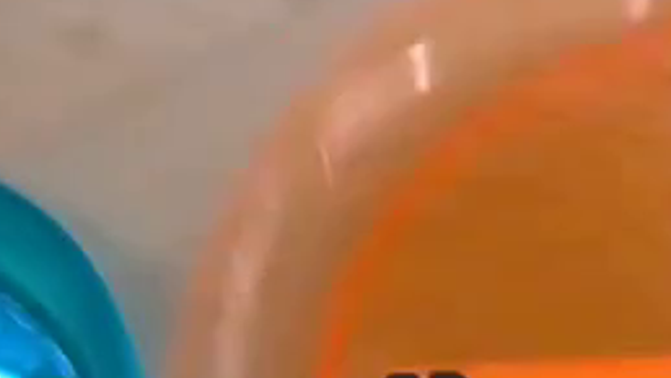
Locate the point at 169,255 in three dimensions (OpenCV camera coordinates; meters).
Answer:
(-0.042, 0.017, 0.215)

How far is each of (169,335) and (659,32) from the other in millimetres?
136

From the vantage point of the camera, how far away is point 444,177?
0.200 m

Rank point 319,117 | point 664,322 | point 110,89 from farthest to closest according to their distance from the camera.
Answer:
point 110,89, point 319,117, point 664,322

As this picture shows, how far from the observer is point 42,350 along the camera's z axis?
21.7 cm

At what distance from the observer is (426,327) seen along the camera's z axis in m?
0.184

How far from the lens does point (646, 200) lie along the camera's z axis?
0.586 ft

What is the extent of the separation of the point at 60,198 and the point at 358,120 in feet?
0.290

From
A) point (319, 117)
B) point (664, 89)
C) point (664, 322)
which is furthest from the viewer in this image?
point (319, 117)

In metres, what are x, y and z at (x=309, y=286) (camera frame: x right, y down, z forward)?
(-0.006, 0.023, 0.200)

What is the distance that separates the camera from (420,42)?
0.218 metres

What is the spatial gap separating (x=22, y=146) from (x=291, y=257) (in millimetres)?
101

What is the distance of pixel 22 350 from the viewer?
22.0cm

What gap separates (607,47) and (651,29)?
0.010m

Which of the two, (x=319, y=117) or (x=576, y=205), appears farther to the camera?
(x=319, y=117)

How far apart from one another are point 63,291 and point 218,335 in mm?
50

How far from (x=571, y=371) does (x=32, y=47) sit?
7.72 inches

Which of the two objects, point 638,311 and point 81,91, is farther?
point 81,91

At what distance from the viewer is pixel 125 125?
24.3 cm

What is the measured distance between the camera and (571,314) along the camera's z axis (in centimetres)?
17.4

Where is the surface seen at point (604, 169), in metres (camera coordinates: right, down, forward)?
(0.060, -0.004, 0.185)

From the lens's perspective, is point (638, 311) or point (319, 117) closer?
point (638, 311)

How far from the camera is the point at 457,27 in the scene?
21.6 centimetres
